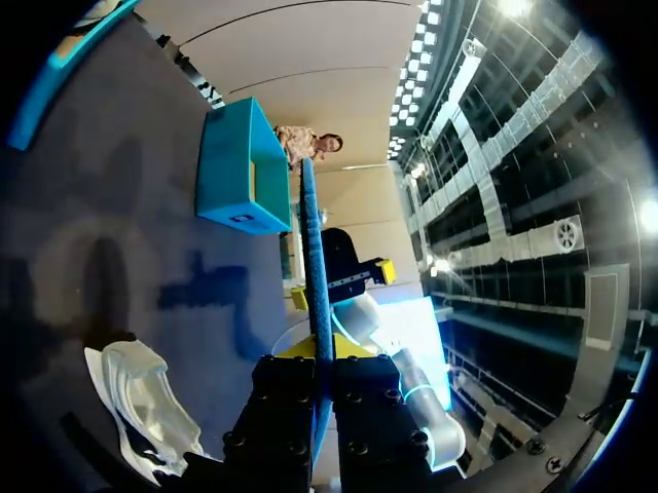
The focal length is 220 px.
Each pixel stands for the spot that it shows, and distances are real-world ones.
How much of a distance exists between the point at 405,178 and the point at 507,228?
3843mm

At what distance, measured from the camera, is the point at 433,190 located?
5579mm

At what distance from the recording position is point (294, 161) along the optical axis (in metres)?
1.88

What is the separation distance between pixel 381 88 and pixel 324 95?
587mm

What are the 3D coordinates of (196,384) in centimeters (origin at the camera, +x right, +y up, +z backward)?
(-25.8, -26.4, -31.4)

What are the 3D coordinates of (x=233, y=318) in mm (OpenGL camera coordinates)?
(-253, -183, -533)

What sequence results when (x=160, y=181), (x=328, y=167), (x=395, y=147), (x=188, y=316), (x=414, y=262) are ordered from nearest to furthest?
(x=160, y=181) → (x=188, y=316) → (x=414, y=262) → (x=328, y=167) → (x=395, y=147)

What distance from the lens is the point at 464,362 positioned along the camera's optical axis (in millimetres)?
4500

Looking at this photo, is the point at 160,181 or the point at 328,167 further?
the point at 328,167

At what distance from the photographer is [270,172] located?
0.78 m

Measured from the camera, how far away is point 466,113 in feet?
11.27

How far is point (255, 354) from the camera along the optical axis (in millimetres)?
621

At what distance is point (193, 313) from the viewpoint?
0.37m

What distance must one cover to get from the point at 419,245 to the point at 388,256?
4.30 metres

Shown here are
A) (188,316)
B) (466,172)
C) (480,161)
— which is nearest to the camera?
(188,316)

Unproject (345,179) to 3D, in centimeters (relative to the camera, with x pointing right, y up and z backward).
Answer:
(25.1, 95.8, -276.4)

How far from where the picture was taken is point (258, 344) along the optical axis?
2.178 ft

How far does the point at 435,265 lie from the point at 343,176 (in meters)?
4.59

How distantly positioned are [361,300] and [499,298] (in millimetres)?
4961

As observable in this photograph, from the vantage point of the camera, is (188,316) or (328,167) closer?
(188,316)

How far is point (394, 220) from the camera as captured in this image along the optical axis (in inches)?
99.71

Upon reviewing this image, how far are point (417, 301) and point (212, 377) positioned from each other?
5.795 feet

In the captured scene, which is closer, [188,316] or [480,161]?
[188,316]
